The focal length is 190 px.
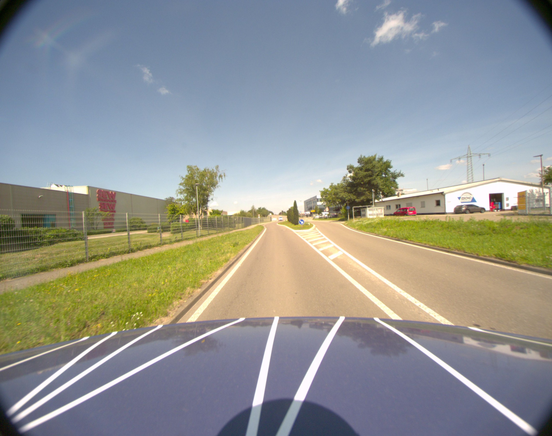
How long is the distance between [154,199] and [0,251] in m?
78.2

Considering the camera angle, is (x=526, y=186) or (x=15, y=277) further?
(x=526, y=186)

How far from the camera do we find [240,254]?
884 cm

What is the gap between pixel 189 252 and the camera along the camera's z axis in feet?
30.8

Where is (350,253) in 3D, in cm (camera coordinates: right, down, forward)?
(311, 139, 824)

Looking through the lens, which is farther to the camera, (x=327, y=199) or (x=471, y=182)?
(x=327, y=199)

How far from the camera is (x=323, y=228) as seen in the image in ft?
73.7

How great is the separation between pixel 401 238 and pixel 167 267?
10.7 metres

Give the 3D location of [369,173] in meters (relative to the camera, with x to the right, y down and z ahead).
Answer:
(15.01, -7.59, 31.63)

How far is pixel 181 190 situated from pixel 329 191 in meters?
42.4

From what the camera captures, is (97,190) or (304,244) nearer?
(304,244)

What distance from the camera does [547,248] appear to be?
5345 mm

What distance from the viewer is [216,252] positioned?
9.09 m

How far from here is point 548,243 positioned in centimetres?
566

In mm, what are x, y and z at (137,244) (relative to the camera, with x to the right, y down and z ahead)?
(-8650, 1484, 12052)

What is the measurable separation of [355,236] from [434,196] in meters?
35.1

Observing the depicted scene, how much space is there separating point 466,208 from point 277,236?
3594 cm

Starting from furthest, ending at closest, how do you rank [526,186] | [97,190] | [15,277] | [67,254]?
[97,190]
[526,186]
[67,254]
[15,277]

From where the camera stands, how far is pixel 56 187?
47931 mm

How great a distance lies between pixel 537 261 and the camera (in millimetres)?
4898

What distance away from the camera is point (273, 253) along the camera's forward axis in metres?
9.35

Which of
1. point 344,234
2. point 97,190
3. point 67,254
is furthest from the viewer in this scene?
point 97,190

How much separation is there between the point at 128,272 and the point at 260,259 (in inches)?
173
